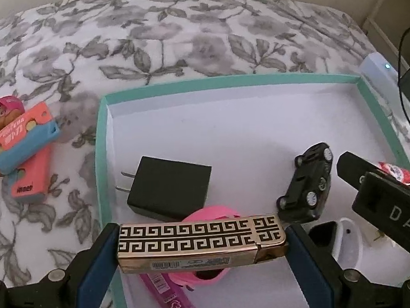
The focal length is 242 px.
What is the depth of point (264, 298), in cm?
15.5
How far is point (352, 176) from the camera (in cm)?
13.7
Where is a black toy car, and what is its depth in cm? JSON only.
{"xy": [307, 187], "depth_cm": 16.1}
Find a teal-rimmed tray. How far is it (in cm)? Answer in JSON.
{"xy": [103, 168], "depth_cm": 16.8}
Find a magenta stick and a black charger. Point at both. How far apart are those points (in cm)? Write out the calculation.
Magenta stick: at (176, 305), depth ≈ 14.0 cm
Black charger: at (170, 193), depth ≈ 15.6 cm
Difference across the image ≈ 7.4 cm
Depth difference = 15.6 − 14.0 = 1.6 cm
Total distance = √(difference across the image² + depth difference²) = √(7.4² + 1.6²) = 7.6 cm
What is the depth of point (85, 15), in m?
0.293
